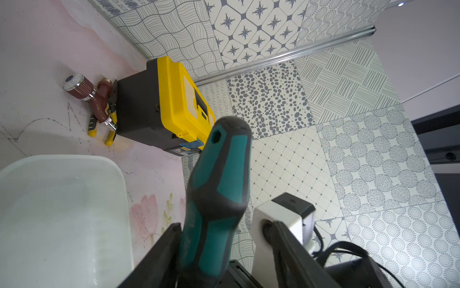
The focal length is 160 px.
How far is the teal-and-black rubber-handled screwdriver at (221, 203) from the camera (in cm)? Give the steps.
Physical size ≈ 2.9 cm
Edges: (186, 199), (246, 207)
Size in pixels = √((246 − 186)² + (207 − 199)²) = 61 px
Distance = focal length × physical size / size in pixels = 160 × 2.9 / 61 = 7.6 cm
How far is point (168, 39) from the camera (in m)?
0.58
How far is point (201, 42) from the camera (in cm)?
62.6
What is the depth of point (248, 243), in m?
0.68
